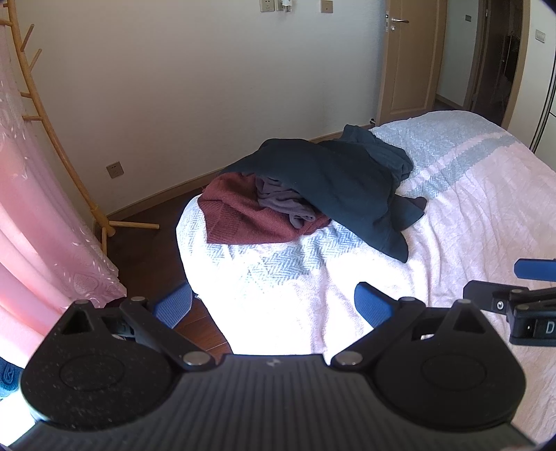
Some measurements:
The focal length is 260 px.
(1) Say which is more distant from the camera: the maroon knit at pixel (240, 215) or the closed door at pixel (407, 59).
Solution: The closed door
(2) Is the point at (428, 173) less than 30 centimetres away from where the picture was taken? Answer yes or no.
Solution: No
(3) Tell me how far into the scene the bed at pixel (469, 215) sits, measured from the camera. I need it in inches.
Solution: 21 inches
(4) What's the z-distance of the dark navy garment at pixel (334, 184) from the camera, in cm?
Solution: 50 centimetres
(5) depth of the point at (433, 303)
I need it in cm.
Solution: 40 centimetres
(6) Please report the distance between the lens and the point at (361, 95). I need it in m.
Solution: 1.71 metres
